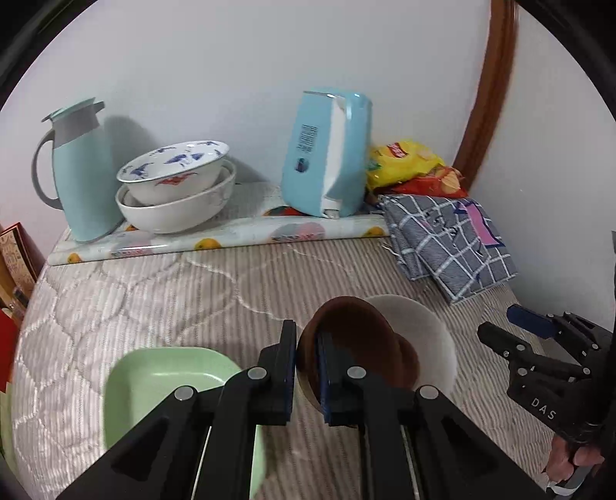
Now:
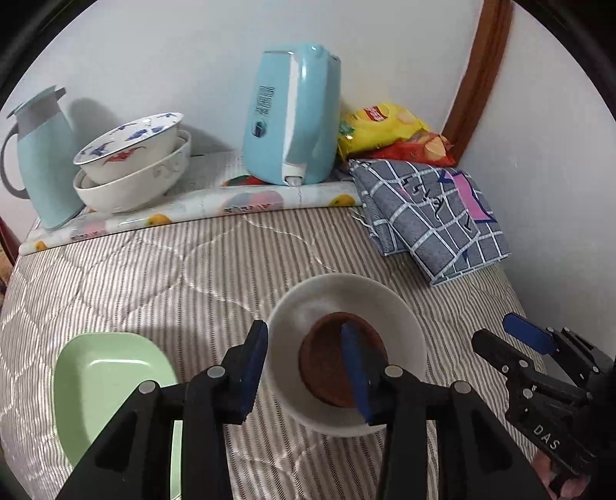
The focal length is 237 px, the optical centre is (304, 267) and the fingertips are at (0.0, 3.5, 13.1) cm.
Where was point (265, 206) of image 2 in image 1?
[308, 236]
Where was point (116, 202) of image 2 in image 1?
[166, 223]
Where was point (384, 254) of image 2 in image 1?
[411, 278]
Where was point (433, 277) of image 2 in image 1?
[454, 297]
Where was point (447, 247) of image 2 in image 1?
[464, 271]
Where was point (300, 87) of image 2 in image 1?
[346, 131]
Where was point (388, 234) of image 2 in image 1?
[414, 261]
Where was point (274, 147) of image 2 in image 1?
[315, 182]
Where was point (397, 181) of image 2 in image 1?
[421, 214]
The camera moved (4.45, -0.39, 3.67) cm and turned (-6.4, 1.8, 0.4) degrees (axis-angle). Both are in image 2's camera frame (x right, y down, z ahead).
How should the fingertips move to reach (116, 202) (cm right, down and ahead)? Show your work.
In image 1: (166, 223)
Lens distortion: too large to triangulate
Depth by eye ≈ 21.4 cm
Right of the camera ≈ -23.0 cm
Down from the camera ≈ -8.0 cm
From the fingertips = (right, down, depth) - fingertips = (-23.0, -8.0, 21.4) - (0.0, 3.5, 13.1) = (-23.0, -11.5, 8.3) cm
Between the fingers? no
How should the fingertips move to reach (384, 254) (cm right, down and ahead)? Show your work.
In image 1: (411, 278)
Lens distortion: too large to triangulate
Depth by eye ≈ 28.0 cm
Right of the camera ≈ 9.9 cm
Down from the camera ≈ -1.6 cm
From the fingertips = (right, down, depth) - fingertips = (9.9, -1.6, 28.0) - (0.0, 3.5, 13.1) = (9.9, -5.1, 14.9) cm
Between the fingers? no
